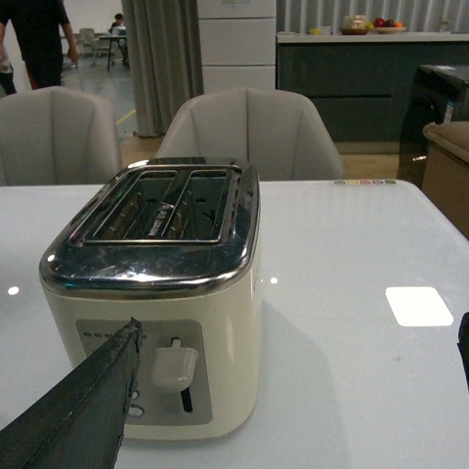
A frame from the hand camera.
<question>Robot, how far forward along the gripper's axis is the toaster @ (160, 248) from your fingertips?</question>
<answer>15.4 centimeters.</answer>
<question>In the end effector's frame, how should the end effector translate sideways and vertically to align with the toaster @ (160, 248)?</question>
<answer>Left: 7.2 centimeters, down: 7.1 centimeters.</answer>
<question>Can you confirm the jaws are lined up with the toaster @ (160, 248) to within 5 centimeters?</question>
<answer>No.</answer>
